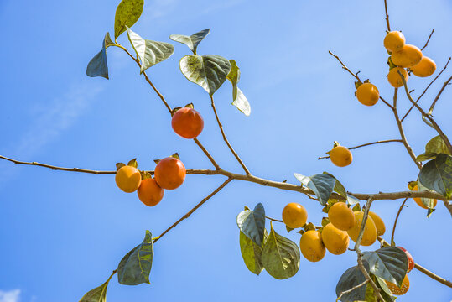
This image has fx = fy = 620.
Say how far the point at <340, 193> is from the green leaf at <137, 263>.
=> 0.359 metres.
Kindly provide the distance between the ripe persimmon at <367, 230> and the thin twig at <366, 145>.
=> 0.281 metres.
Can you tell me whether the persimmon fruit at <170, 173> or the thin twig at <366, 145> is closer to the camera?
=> The persimmon fruit.
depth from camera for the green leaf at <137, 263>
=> 0.996 metres.
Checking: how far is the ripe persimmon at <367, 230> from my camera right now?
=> 1.017 metres.
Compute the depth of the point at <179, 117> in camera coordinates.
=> 1.030 metres.
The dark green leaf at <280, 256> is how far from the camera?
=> 1.075 metres.
